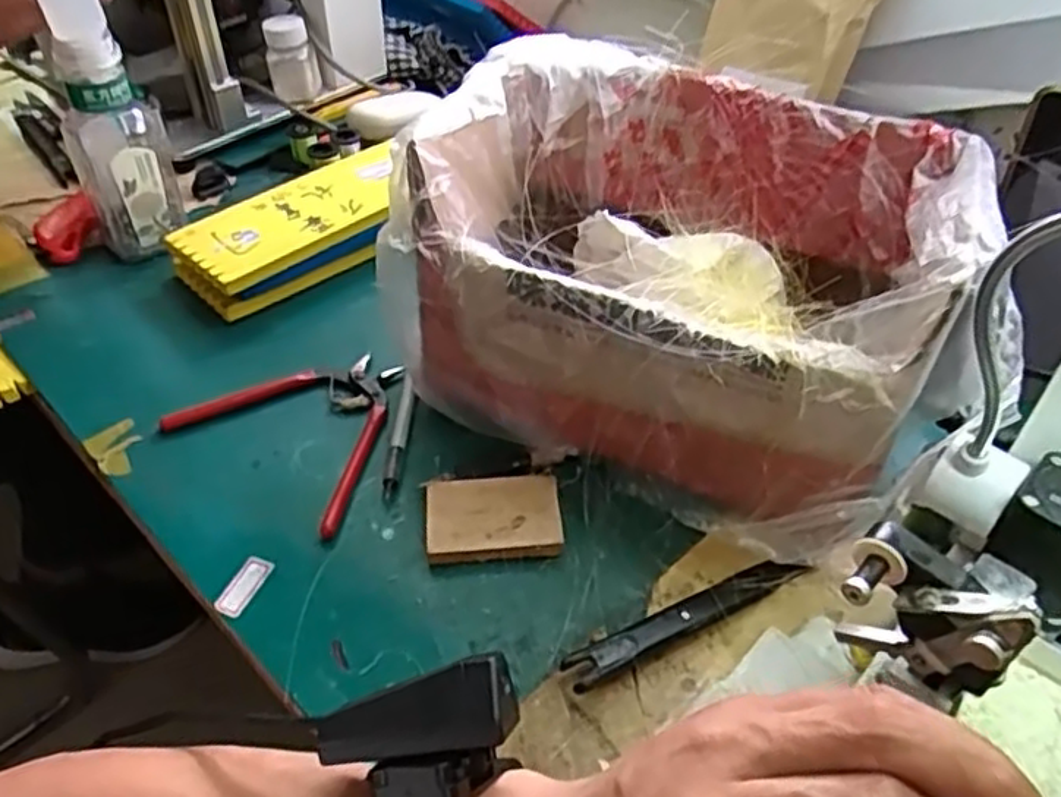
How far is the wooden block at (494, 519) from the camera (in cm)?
46.5
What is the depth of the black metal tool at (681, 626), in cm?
42.4
